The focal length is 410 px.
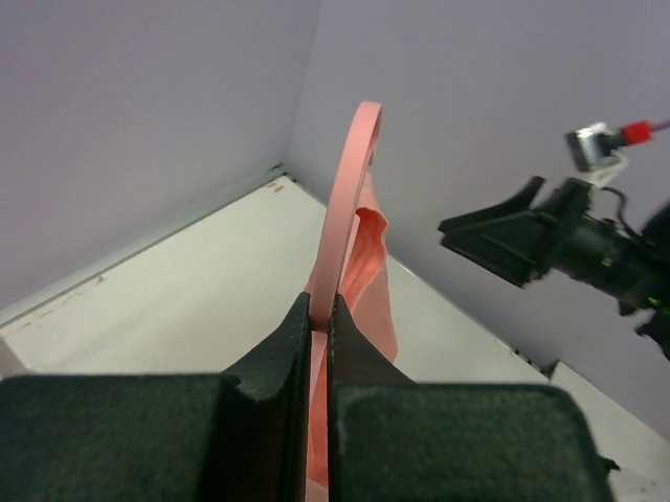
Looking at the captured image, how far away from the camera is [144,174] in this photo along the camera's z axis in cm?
65.1

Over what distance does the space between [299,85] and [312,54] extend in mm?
67

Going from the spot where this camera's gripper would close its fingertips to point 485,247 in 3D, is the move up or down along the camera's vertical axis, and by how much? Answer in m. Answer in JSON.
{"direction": "up", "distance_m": 0.031}

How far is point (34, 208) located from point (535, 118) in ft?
2.380

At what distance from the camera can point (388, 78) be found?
2.404ft

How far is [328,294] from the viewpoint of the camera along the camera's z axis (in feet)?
0.412

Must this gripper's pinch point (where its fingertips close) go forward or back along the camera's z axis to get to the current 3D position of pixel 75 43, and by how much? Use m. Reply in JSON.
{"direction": "forward", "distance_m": 0.304}

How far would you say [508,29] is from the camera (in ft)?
1.932

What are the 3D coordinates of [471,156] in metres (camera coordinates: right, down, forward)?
(0.227, -0.171, 0.710)

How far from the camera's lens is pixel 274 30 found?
2.254 feet

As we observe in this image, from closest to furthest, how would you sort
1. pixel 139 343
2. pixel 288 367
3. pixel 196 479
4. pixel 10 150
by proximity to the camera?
1. pixel 196 479
2. pixel 288 367
3. pixel 10 150
4. pixel 139 343

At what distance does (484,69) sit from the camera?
633 mm

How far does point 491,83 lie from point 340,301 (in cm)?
61.8

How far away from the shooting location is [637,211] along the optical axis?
59.8 centimetres

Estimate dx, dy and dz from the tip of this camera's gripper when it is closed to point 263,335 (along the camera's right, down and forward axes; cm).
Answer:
(-12.0, 10.8, 52.0)

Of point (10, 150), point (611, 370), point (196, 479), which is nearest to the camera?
point (196, 479)

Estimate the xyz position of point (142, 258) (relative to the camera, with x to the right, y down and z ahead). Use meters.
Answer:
(-0.341, 0.008, 0.696)

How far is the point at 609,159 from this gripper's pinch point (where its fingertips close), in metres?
0.345

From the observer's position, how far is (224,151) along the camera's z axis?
0.778 m

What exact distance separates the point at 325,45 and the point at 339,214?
0.762 meters

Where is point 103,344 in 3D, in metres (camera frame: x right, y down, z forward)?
(-0.345, 0.131, 0.585)

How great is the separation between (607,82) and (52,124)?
0.717m

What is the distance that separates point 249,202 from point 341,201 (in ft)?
2.508

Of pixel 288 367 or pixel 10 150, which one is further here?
pixel 10 150

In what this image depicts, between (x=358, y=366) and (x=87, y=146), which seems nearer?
(x=358, y=366)

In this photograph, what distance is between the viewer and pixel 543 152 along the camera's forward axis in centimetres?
63.8

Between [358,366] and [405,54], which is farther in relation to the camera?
[405,54]
